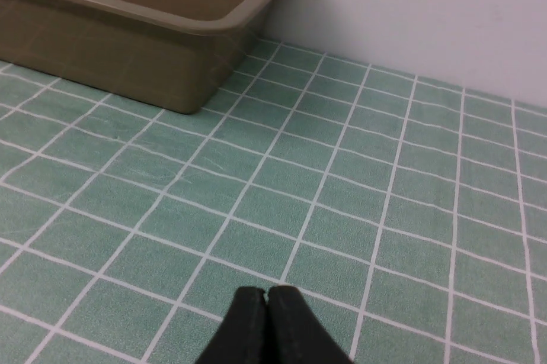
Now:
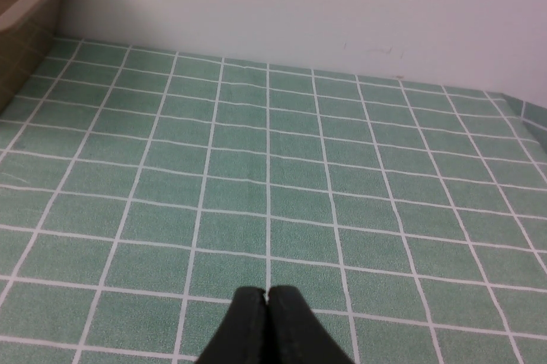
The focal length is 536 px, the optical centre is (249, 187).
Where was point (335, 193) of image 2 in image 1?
[529, 238]
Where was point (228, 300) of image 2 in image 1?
[405, 325]
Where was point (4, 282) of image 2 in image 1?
[198, 258]
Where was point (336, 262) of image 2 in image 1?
[526, 313]
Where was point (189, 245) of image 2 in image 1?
[368, 260]
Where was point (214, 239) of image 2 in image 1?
[394, 259]
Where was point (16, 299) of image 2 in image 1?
[207, 275]
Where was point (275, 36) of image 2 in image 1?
[479, 61]
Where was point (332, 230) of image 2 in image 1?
[523, 277]
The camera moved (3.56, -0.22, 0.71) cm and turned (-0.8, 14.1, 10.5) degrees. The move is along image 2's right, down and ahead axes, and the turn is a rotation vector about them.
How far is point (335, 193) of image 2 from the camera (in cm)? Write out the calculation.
Same point in image 1: (529, 238)
Lens distortion: small
With the camera's turn undone = (529, 238) rotated by (0.8, -14.1, -10.5) degrees = (381, 190)
Parallax in x = 381 - 335 = 46 px
Pixels from centre = 381 - 249 = 132 px
Depth = (focal length * move right - pixels from centre * move ahead) / parallax = (536 * 3.56 - 132 * 0.71) / 46 = (1908.16 - 93.72) / 46 = 1814.44 / 46 = 39.4 cm
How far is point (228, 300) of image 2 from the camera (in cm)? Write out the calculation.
Same point in image 1: (405, 325)
Lens distortion: small
With the camera's turn undone = (405, 325) rotated by (0.8, -14.1, -10.5) degrees = (290, 294)
Parallax in x = 290 - 228 = 62 px
Pixels from centre = 290 - 249 = 41 px
Depth = (focal length * move right - pixels from centre * move ahead) / parallax = (536 * 3.56 - 41 * 0.71) / 62 = (1908.16 - 29.11) / 62 = 1879.05 / 62 = 30.3 cm
